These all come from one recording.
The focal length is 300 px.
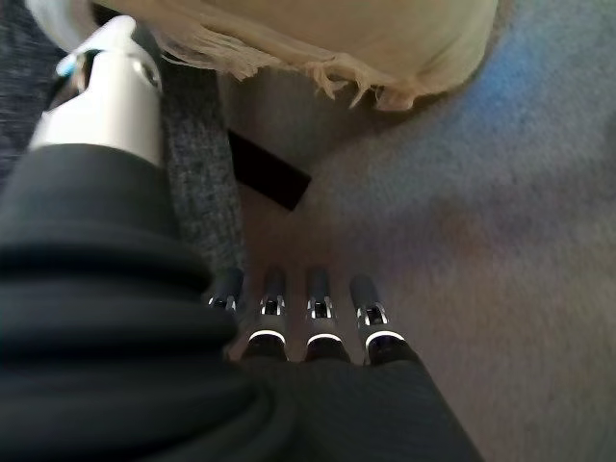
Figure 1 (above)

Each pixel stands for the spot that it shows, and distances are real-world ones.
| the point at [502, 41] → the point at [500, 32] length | 1.0 cm. |
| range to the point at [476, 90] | 33.7 cm. |
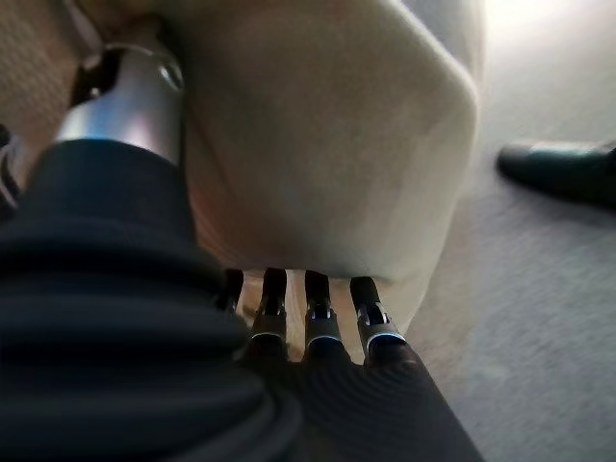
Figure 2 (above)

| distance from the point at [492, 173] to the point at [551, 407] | 24.8 cm. |
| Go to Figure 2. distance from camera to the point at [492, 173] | 38.1 cm. |
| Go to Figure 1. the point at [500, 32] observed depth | 32.5 cm. |
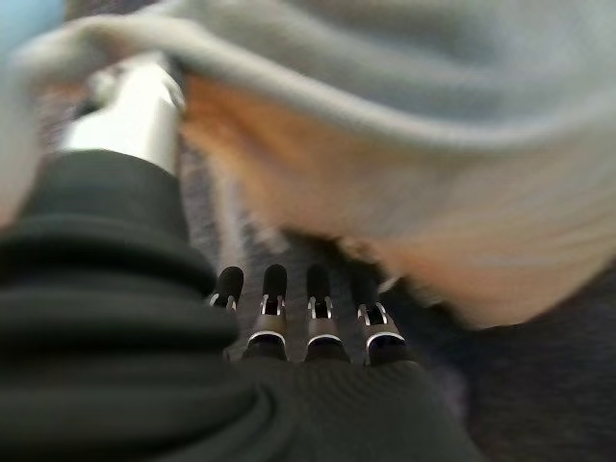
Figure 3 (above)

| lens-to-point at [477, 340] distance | 30.3 cm. |
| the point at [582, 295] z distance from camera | 27.5 cm. |
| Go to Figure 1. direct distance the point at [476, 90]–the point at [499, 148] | 6.8 cm. |
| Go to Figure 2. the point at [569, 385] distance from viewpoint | 26.0 cm. |
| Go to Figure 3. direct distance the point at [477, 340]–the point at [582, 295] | 9.6 cm. |
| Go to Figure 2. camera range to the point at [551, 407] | 25.7 cm. |
